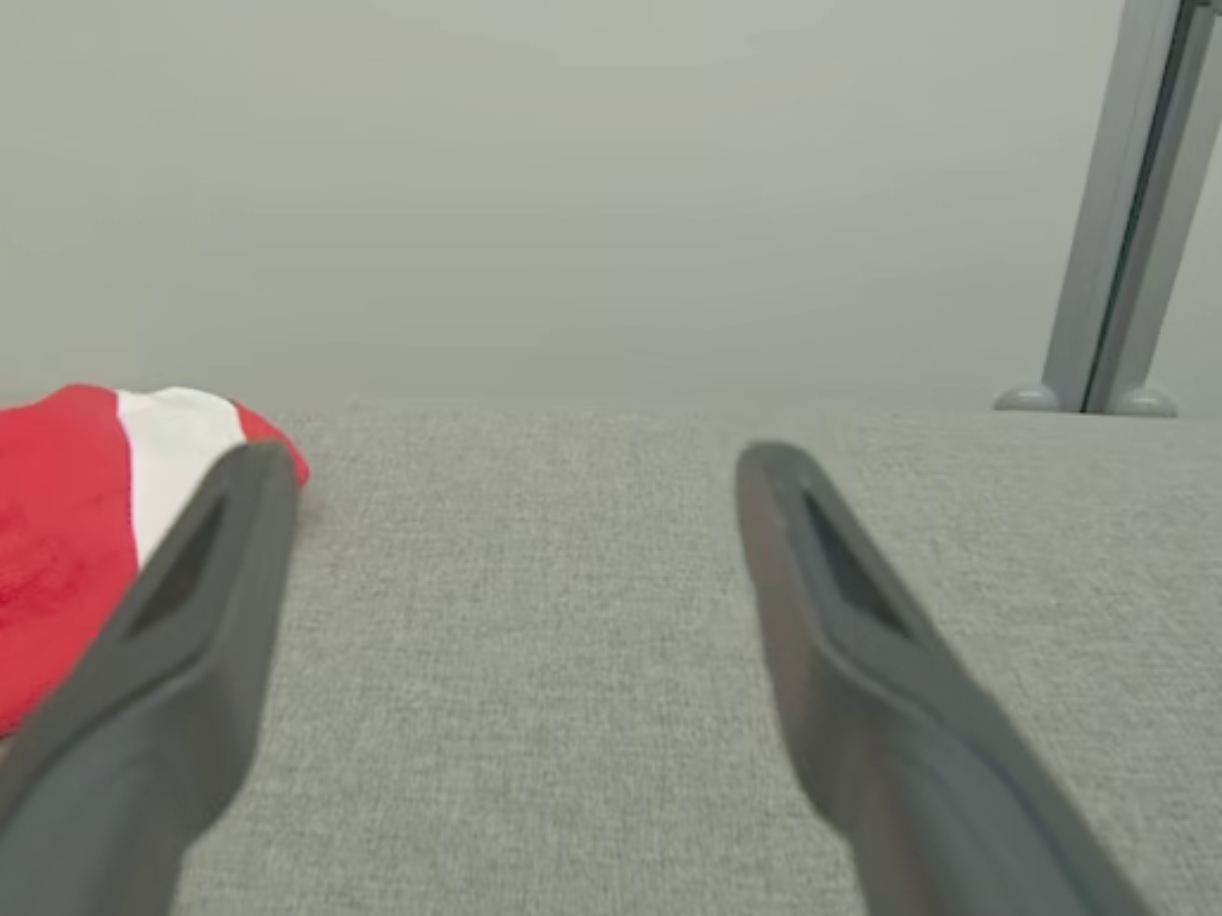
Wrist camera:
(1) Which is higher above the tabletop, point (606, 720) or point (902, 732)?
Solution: point (902, 732)
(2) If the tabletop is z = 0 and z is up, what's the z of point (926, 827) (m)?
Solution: 0.143m
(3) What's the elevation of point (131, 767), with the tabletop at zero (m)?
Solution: 0.144m
